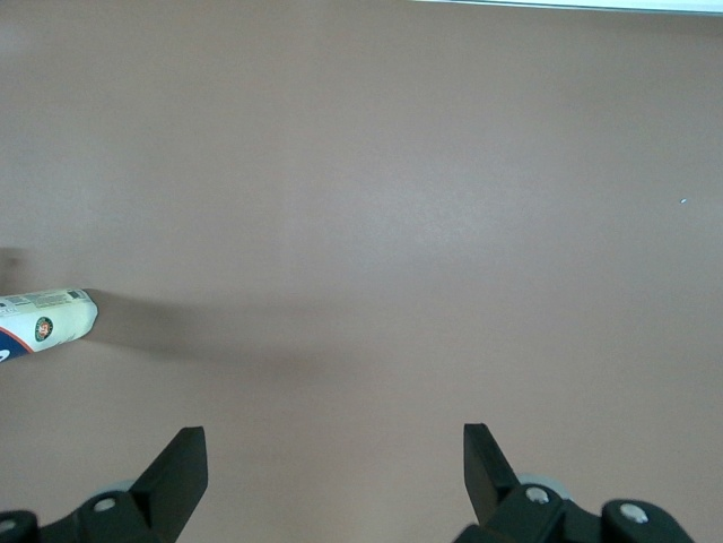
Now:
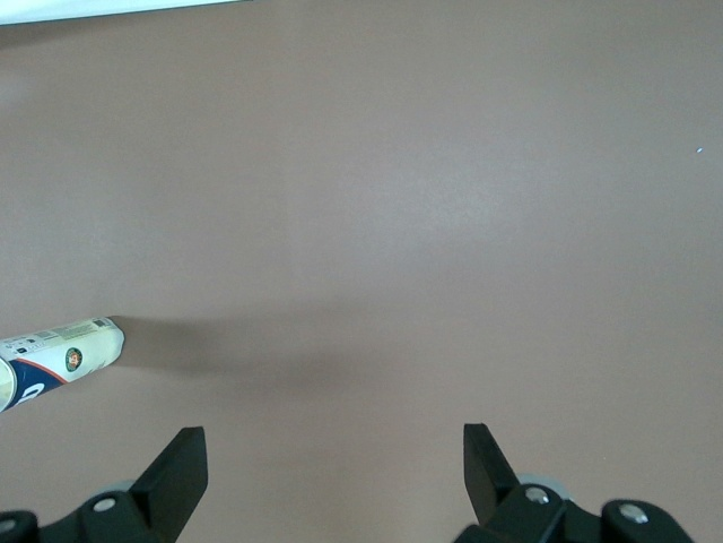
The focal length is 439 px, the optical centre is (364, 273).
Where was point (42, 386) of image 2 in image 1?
[7, 353]
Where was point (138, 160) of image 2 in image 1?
[136, 133]
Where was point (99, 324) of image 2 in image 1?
[74, 295]
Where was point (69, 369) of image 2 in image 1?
[37, 338]
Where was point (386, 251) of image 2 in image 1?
[376, 258]
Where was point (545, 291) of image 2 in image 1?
[524, 316]
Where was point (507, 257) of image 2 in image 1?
[492, 279]
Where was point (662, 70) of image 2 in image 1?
[659, 120]
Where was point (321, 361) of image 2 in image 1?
[297, 359]
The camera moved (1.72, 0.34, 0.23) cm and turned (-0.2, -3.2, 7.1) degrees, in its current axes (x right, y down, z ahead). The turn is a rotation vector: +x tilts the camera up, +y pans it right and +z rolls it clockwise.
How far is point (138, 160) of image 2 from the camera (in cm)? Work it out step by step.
Same point in image 1: (136, 133)
Lens distortion: small
Without the rotation = (136, 133) rotated by (0.2, 3.2, -7.1) degrees = (151, 162)
Disparity in x = 151 - 138 = 13 px
Pixels from centre = 151 - 364 = -213 px
Depth = (focal length · move right - pixels from centre · move ahead) / disparity = (439 · 1.72 - (-213) · 0.23) / 13 = (755.08 - (-48.99)) / 13 = 804.07 / 13 = 61.9 cm
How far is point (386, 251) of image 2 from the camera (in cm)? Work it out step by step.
Same point in image 1: (376, 258)
Lens distortion: small
Without the rotation = (376, 258) rotated by (0.2, 3.2, -7.1) degrees = (398, 254)
Disparity in x = 398 - 386 = 12 px
Pixels from centre = 398 - 364 = 34 px
Depth = (focal length · move right - pixels from centre · move ahead) / disparity = (439 · 1.72 - 34 · 0.23) / 12 = (755.08 - 7.82) / 12 = 747.26 / 12 = 62.3 cm
